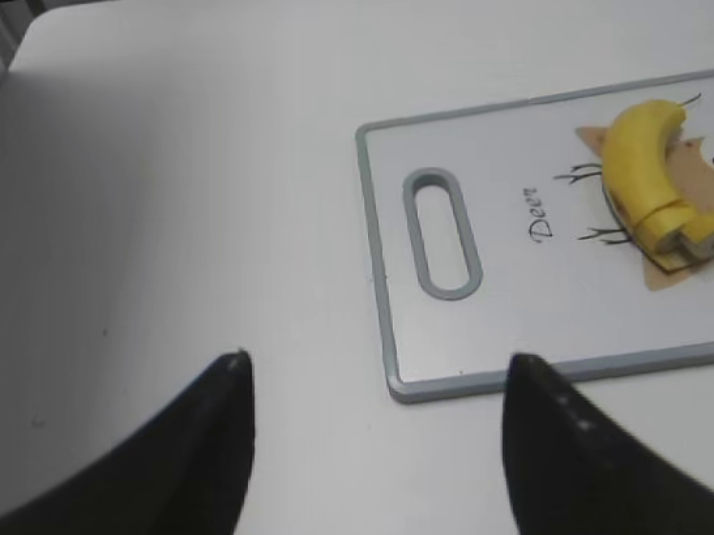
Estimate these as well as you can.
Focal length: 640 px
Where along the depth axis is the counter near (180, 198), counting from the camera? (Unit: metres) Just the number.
0.460
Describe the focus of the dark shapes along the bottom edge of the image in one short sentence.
The dark shapes along the bottom edge are blurry and out of focus.
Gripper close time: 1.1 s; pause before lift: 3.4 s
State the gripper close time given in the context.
1.1 s
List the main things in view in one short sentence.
A white board with a grey border, a yellow banana-like object and two dark blurry gripper fingers are in view.
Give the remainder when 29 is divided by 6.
The remainder is 5
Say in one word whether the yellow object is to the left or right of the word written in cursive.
Right
